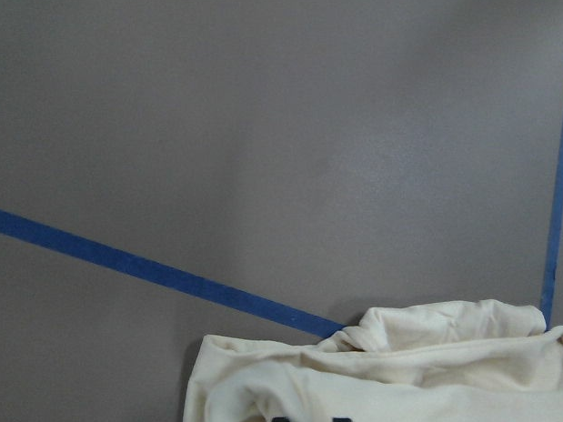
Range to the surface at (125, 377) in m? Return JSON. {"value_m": 0.20}
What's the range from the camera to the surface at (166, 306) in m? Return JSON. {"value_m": 0.21}
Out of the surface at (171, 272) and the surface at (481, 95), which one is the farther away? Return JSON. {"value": "surface at (481, 95)"}
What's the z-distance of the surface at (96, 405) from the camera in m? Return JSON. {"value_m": 0.19}
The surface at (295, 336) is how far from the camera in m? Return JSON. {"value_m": 0.22}
